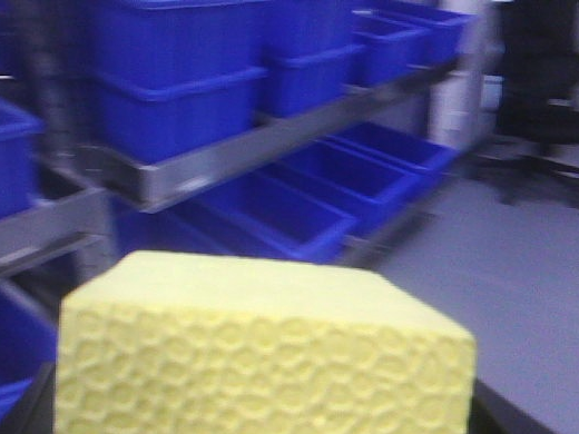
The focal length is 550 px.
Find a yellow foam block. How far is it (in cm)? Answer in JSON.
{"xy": [239, 395], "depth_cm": 7.8}
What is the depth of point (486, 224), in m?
3.16
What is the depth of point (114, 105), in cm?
106.1
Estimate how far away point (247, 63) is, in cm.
116.3
